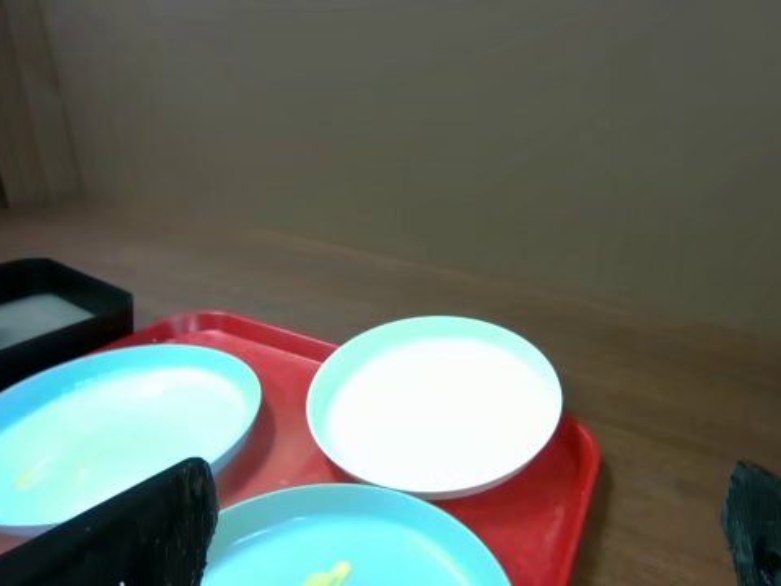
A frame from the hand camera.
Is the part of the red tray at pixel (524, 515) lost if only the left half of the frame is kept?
yes
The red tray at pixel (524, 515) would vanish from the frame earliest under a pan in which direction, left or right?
left
